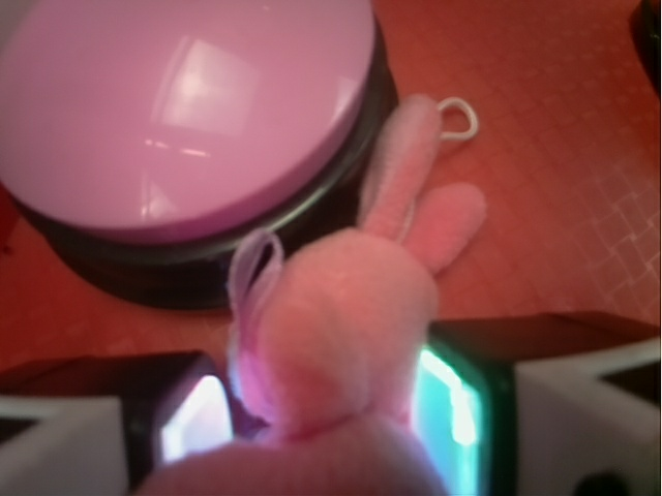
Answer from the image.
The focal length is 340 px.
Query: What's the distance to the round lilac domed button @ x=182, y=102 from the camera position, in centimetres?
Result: approx. 5.0 centimetres
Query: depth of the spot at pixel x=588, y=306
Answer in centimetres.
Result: approx. 7.1 centimetres
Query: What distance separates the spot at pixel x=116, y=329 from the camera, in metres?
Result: approx. 0.073 metres
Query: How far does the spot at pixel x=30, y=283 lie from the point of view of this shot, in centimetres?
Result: approx. 7.6 centimetres
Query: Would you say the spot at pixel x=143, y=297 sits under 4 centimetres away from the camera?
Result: nope
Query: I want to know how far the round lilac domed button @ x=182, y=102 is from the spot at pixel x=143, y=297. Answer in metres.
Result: approx. 0.038 metres
